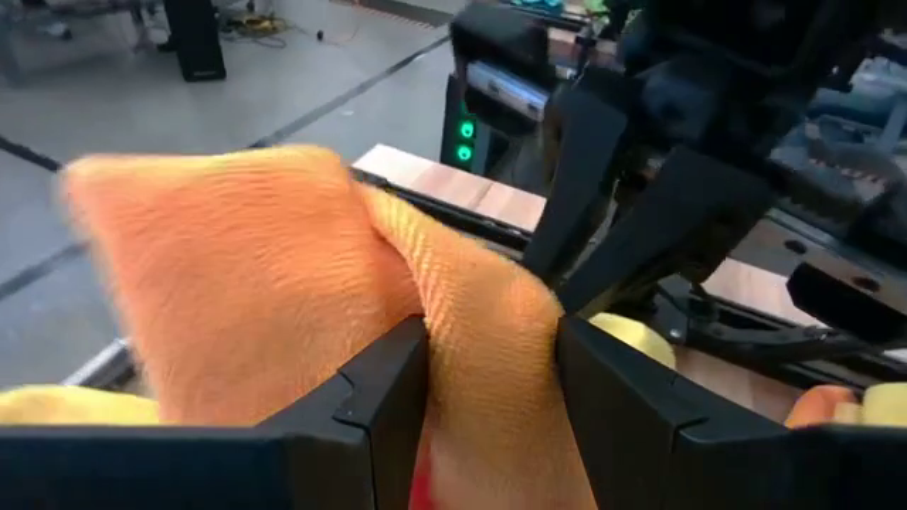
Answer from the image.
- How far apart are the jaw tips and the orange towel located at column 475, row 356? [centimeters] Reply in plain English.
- Straight-line range from the fingertips to the orange towel located at column 475, row 356: 1.3 centimeters.
